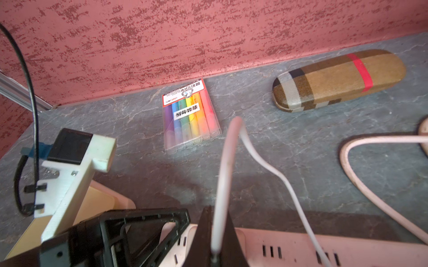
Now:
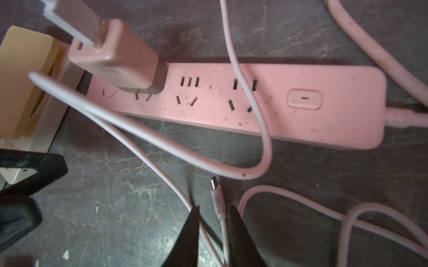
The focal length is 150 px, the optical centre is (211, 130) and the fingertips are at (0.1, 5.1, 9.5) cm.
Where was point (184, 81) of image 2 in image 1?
[266, 251]
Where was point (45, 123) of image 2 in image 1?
out of view
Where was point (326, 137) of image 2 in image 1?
out of view
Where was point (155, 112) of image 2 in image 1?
out of view
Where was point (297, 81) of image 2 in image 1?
out of view
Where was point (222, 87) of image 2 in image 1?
[307, 261]
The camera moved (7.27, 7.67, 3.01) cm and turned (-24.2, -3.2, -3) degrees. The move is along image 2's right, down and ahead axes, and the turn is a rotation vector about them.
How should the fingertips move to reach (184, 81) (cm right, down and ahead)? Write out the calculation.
In image 1: (266, 251)
Lens distortion: small, but non-square pixels can throw off triangulation
Depth: about 11.8 cm
Right of the camera: about -2.1 cm
Down from the camera: about -3.6 cm
Offset = (right, down, depth) - fingertips = (-2.1, -3.6, 11.8) - (0.1, 5.1, 9.5) = (-2.2, -8.7, 2.3) cm
Between the fingers? no
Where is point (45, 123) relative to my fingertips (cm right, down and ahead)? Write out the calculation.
In image 1: out of view, so can't triangulate
Depth: about 18.5 cm
Right of the camera = (x - centre x) * depth / focal length = (45 - 211) * 18.5 / 150 = -20.5 cm
Down from the camera = (y - centre y) * depth / focal length = (123 - 130) * 18.5 / 150 = -0.9 cm
Offset = (right, down, depth) - fingertips = (-20.5, -0.9, 18.5) - (0.1, 5.1, 9.5) = (-20.6, -6.0, 9.0) cm
Between the fingers? no
